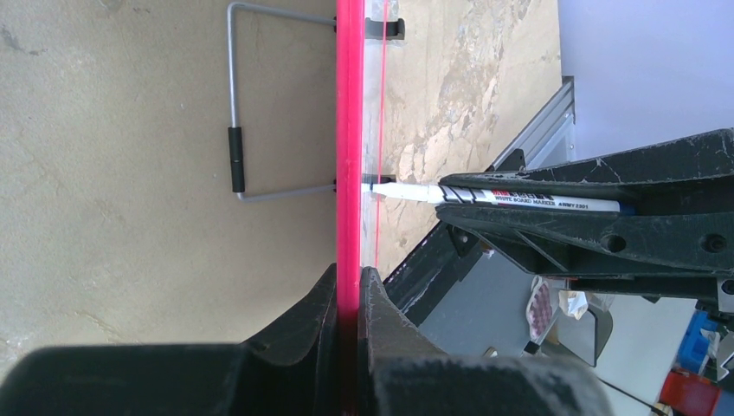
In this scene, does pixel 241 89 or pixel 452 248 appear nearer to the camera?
pixel 241 89

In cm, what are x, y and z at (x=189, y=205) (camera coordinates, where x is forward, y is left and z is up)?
(28.9, 14.4, 0.4)

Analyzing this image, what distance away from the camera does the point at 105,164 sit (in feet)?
0.807

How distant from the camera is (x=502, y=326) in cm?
74.7

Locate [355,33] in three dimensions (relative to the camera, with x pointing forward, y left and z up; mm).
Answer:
(83, 4, 40)

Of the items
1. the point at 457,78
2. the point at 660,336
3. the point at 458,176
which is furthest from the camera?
the point at 660,336

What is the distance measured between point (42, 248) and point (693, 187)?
0.359 metres

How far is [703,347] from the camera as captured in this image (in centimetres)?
232.9

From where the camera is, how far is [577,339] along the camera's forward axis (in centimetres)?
110.0

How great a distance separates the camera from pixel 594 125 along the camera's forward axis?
27.62 inches

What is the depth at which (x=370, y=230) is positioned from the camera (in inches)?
16.97

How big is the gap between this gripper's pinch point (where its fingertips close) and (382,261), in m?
0.315

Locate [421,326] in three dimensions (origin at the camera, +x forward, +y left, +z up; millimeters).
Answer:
(550, -73, -170)

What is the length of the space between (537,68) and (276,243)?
502mm

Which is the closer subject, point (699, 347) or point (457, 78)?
point (457, 78)

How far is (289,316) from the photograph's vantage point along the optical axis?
0.302 ft

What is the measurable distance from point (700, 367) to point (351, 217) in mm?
3129

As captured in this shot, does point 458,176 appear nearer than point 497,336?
Yes

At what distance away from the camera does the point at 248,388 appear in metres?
0.039

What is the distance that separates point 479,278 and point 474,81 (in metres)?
0.323

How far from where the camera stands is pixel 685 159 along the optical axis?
0.157m

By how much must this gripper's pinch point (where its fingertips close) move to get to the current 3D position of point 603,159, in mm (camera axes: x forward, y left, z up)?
(26, -117, 49)

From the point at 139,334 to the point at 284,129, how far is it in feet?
0.663

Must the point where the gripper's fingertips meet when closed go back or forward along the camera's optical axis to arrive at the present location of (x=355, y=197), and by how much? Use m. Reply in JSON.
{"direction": "back", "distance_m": 0.053}

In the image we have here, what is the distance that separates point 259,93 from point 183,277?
0.162 m

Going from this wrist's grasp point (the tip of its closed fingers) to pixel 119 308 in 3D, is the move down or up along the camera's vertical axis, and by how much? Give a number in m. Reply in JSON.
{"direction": "down", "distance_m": 0.048}

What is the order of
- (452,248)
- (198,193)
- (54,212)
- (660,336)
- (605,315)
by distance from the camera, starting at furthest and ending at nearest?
1. (660,336)
2. (605,315)
3. (452,248)
4. (198,193)
5. (54,212)
